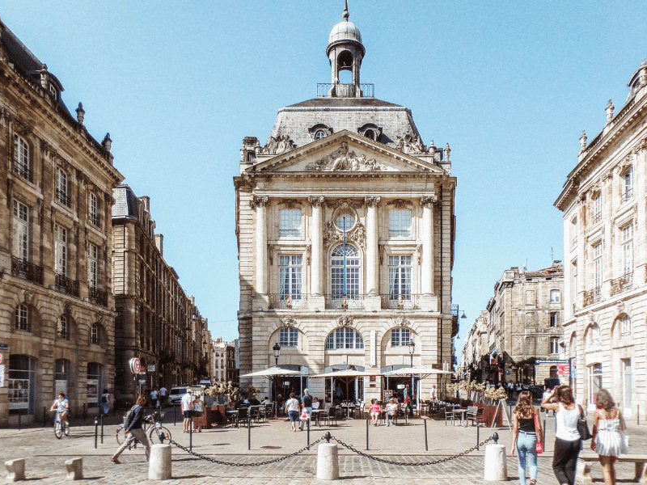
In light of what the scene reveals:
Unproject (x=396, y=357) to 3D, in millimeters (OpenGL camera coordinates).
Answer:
(4148, -6529, -43457)

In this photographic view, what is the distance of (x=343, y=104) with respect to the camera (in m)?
48.7

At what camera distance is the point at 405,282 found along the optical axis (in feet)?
146

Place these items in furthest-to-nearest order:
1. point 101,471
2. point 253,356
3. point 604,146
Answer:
point 253,356 > point 604,146 > point 101,471

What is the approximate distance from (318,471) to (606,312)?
24788 mm

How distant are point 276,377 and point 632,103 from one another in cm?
2315

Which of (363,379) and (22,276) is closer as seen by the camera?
(22,276)

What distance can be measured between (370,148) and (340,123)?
4370mm

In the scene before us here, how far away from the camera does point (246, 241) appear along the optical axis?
149 feet

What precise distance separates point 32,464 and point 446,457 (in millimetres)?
9016

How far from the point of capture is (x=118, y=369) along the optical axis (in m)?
51.6

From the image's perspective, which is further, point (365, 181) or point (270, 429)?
point (365, 181)

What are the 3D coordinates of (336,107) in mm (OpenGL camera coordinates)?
(834, 8396, -47899)

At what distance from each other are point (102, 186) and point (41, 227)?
9.17 meters

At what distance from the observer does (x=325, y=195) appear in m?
44.3

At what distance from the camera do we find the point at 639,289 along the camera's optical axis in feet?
98.7

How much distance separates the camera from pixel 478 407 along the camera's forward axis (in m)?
28.2

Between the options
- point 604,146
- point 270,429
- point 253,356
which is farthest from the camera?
point 253,356

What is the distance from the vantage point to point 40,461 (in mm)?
17444

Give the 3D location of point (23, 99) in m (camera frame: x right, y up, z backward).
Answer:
(-11.71, 5.57, -30.21)

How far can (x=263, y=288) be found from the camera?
4367cm

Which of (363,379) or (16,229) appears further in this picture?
(363,379)

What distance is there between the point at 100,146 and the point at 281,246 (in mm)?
11350
